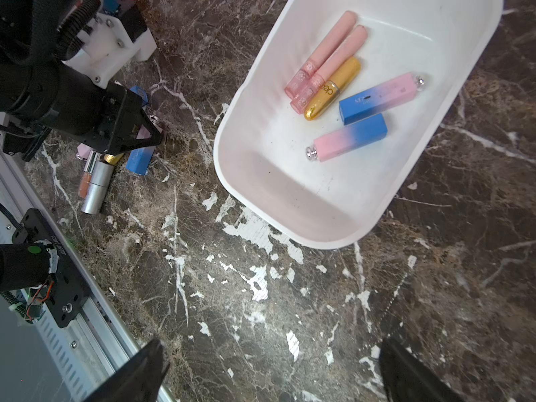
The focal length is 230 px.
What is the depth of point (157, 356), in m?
0.086
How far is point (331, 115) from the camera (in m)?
0.254
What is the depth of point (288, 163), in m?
0.264
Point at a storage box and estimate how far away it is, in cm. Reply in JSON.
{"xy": [282, 195], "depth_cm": 26.2}
